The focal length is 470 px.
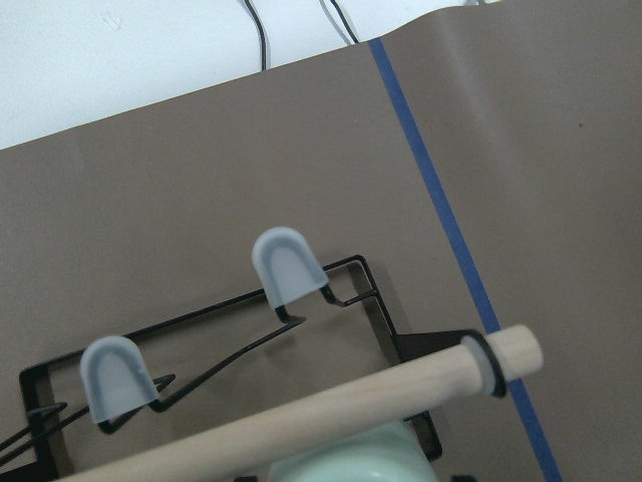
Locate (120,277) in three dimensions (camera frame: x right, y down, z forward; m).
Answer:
(-0.137, 0.024, 0.318)

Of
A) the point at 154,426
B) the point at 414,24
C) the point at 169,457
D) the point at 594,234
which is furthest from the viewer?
the point at 414,24

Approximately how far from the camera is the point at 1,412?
29.8cm

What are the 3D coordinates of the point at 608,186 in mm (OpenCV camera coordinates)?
(206, -41, 333)

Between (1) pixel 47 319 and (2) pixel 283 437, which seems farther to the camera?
(1) pixel 47 319

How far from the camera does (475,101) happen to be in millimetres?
346

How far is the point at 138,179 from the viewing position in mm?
334

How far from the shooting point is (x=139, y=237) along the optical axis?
1.065 feet

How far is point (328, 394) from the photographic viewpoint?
130mm

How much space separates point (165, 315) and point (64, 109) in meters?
0.27

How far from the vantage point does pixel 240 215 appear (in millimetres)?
328

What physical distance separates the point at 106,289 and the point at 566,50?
0.38 meters

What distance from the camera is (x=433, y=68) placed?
35.2 centimetres

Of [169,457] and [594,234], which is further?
[594,234]

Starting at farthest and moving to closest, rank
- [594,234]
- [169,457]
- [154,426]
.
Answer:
[594,234] > [154,426] > [169,457]

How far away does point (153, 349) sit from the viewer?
30.6 centimetres

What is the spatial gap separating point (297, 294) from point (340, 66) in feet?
0.83

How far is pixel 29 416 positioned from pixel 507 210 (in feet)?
1.12

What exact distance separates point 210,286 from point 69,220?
0.11m

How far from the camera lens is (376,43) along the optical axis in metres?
0.36

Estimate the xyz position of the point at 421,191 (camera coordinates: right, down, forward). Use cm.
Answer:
(7.2, -3.7, 33.2)

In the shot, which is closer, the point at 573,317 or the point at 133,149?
the point at 573,317

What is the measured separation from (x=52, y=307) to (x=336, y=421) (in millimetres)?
264
